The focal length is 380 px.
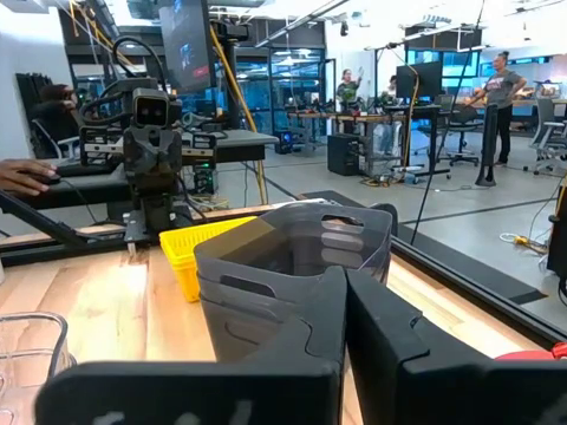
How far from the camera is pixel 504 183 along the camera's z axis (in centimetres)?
460.1

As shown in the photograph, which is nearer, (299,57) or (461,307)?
(461,307)

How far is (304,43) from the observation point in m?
5.539

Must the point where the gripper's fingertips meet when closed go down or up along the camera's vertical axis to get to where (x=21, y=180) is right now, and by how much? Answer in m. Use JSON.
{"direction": "up", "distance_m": 0.096}

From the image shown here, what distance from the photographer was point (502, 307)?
431mm

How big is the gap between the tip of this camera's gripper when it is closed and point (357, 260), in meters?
0.371

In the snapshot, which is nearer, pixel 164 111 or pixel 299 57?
pixel 164 111

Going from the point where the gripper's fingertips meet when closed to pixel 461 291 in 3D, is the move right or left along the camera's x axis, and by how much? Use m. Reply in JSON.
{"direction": "right", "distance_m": 0.219}

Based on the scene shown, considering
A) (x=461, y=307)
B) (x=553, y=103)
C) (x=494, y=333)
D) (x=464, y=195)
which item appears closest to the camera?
(x=494, y=333)

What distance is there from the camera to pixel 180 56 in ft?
3.984

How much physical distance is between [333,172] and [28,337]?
517.5cm

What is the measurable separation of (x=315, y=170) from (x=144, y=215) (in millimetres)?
5026

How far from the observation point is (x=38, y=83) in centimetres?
449.8

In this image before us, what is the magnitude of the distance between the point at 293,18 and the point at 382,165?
2.379 meters

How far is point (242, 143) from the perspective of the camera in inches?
44.34

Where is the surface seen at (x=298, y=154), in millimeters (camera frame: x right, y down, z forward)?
(257, -968, 6340)

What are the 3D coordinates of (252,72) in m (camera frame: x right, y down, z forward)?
(-0.447, -2.055, 5.663)

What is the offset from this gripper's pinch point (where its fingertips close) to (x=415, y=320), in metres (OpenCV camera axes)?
(0.006, 0.001, -0.037)

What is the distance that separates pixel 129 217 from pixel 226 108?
2.814 ft

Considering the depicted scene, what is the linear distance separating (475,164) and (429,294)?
225.96 inches

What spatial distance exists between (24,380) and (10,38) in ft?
17.018

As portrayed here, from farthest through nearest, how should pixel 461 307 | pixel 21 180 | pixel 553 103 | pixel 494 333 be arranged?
pixel 553 103 → pixel 21 180 → pixel 461 307 → pixel 494 333

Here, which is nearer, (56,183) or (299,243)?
(299,243)

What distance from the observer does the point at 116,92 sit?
0.608 m

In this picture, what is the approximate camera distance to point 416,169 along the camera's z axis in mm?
5002

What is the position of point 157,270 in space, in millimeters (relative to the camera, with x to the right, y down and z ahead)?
(-198, 93, 622)

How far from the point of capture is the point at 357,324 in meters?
0.085
